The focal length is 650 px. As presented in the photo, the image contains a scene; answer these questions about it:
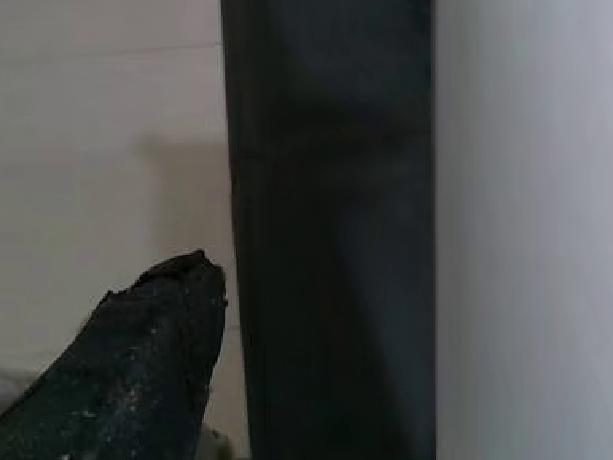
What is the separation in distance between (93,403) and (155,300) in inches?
0.81

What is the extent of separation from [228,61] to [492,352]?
8.02 inches

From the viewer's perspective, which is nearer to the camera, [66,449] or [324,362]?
[66,449]

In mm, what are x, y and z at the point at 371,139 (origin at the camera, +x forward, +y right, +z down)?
(224, 23, -32)

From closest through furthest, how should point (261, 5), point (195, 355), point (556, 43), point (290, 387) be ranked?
point (556, 43), point (195, 355), point (290, 387), point (261, 5)

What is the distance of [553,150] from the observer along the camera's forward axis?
6.4 cm

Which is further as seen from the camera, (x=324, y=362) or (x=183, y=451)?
(x=324, y=362)

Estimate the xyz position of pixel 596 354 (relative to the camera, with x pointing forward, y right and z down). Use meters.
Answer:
(0.061, 0.029, 0.012)

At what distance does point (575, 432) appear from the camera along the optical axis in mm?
63

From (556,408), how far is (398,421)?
0.400 feet

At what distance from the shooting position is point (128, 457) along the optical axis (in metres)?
0.07

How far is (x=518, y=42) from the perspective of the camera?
6.4 cm

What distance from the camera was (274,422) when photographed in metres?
0.18

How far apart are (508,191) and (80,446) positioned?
49mm

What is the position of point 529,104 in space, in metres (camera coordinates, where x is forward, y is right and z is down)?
(0.064, 0.023, -0.013)

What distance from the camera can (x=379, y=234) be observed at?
207 mm

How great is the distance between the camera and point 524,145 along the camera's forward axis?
0.07 metres

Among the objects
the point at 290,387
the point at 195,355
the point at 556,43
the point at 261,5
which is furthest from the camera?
the point at 261,5

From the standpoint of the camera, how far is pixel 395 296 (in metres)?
0.20

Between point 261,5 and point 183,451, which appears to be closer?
point 183,451

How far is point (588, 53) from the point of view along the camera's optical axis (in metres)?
0.06
